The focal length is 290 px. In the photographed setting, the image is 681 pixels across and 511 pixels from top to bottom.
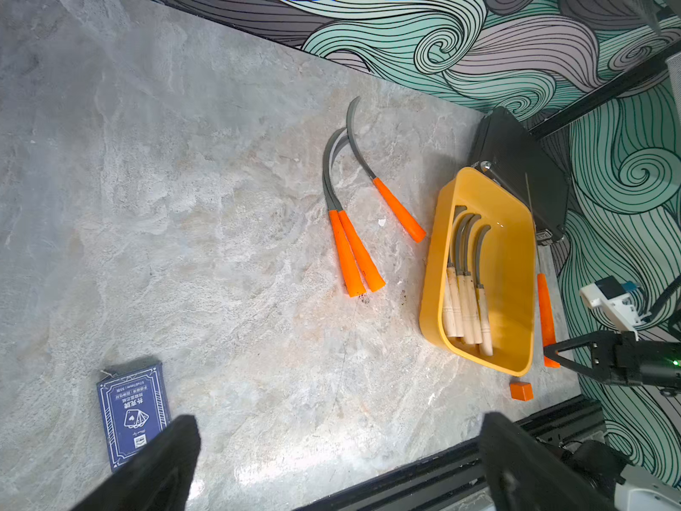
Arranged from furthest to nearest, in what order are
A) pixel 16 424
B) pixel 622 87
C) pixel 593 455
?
pixel 622 87
pixel 593 455
pixel 16 424

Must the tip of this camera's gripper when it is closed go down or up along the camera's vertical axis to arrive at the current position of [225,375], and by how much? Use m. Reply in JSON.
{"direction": "down", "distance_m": 0.100}

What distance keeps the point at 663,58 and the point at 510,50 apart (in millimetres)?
367

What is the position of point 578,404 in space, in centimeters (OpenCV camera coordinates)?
(60.2, 35.2, 72.0)

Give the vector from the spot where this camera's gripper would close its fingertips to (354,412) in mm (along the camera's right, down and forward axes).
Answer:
(23, 182, 358)

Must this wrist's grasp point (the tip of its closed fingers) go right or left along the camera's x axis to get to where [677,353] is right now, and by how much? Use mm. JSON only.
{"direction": "right", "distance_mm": 431}

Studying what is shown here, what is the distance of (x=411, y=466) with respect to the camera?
48.0 cm

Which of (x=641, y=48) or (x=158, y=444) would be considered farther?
(x=641, y=48)

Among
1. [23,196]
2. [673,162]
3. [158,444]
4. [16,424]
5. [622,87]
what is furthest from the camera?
[622,87]

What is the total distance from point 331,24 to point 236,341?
54.7 centimetres

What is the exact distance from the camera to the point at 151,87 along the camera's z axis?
16.38 inches

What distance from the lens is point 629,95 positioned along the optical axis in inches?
28.74

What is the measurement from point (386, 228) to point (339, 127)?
20.2 centimetres

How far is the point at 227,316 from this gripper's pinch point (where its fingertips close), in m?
0.344

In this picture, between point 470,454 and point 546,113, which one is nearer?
point 470,454

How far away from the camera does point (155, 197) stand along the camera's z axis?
0.389m

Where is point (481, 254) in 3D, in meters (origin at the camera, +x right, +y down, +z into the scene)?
(0.320, 0.000, 0.651)

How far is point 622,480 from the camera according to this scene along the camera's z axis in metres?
0.449

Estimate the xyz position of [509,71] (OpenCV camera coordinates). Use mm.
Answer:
(403, -410, 693)

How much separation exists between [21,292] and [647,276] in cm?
114.5

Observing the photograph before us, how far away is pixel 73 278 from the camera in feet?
1.095

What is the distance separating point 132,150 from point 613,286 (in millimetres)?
717

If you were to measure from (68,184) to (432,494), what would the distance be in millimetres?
687

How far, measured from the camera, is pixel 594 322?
2.494ft

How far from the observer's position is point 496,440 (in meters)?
0.086

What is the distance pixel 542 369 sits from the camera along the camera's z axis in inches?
26.52

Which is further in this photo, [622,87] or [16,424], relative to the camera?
[622,87]
